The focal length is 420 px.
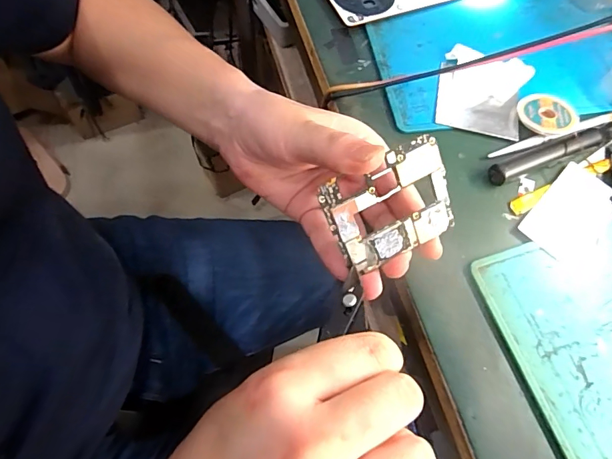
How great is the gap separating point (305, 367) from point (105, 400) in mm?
272

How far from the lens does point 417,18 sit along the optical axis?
38.4cm

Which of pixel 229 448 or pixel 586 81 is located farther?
pixel 586 81

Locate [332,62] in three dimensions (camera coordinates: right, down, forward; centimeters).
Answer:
(2.2, -14.3, 36.1)

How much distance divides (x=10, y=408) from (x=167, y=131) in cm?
102.7

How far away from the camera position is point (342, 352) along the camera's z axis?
0.17 metres

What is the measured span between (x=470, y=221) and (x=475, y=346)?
9.0 cm

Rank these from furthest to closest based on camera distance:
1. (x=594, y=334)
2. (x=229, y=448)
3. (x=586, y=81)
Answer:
(x=586, y=81), (x=594, y=334), (x=229, y=448)

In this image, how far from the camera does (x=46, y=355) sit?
307 mm

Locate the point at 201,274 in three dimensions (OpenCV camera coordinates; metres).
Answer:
(-0.123, 0.053, 0.501)

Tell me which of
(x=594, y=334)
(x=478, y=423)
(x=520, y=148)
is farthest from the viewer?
(x=520, y=148)

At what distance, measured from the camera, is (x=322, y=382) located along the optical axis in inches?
6.14

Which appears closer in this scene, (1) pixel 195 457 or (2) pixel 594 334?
(1) pixel 195 457

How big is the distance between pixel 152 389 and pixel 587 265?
0.40m

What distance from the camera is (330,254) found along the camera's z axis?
24.0 cm

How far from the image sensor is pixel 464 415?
251 millimetres

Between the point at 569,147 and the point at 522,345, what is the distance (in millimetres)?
161

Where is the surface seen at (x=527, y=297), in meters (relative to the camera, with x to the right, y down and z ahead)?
(0.149, 0.046, 0.281)

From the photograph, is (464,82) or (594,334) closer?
(594,334)

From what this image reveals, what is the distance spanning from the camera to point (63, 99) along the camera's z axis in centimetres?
114.6

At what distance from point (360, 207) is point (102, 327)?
0.25 metres

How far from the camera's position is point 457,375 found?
0.852ft

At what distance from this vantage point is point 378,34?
0.37m
